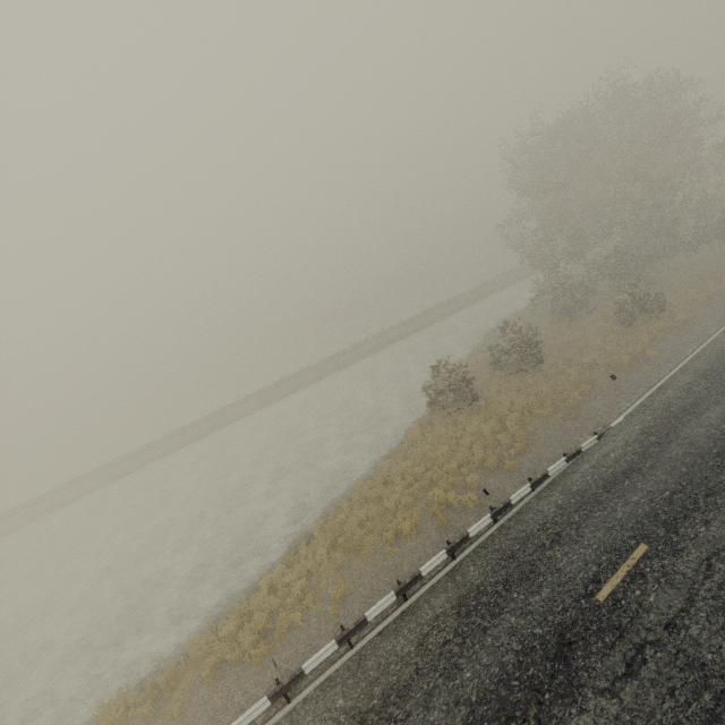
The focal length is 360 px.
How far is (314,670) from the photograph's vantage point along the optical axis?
10.3 meters

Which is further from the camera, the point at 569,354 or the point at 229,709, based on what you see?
the point at 569,354

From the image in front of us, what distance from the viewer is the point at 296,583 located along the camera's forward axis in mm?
13273

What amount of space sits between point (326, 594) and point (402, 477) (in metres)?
6.39

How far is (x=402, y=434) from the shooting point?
2175 centimetres

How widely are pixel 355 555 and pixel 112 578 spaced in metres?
14.6

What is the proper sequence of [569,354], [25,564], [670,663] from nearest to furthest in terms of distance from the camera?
[670,663] → [569,354] → [25,564]

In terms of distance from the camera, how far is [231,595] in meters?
14.6

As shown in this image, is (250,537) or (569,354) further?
(569,354)

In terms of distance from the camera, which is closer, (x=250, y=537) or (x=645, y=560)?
(x=645, y=560)

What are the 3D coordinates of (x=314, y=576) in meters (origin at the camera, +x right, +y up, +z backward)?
(-1.81, -8.04, -13.65)

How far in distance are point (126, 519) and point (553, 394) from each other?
29.1 metres

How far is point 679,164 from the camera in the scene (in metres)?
27.4

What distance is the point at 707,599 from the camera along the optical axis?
8305 millimetres

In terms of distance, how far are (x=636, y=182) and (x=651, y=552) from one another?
2567cm

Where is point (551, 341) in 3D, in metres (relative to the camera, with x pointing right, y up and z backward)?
(13.11, 1.46, -25.19)

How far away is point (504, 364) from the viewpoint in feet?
79.9

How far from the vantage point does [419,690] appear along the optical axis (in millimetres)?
8664

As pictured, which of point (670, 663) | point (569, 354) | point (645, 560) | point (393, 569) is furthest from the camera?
point (569, 354)

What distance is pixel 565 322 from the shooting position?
27.9m
